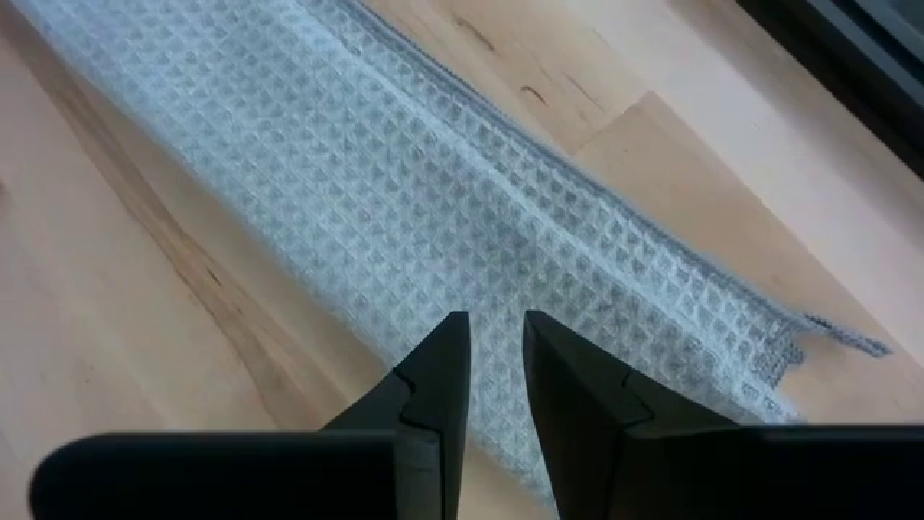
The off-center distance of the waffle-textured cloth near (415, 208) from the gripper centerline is 2.6 cm left.
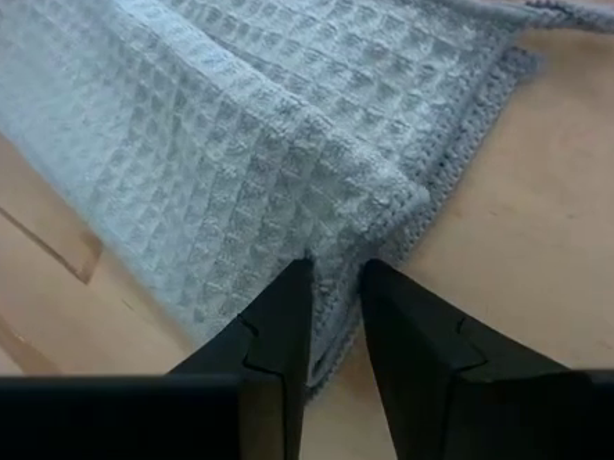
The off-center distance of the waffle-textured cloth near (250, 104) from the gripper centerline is 2.3 cm left.
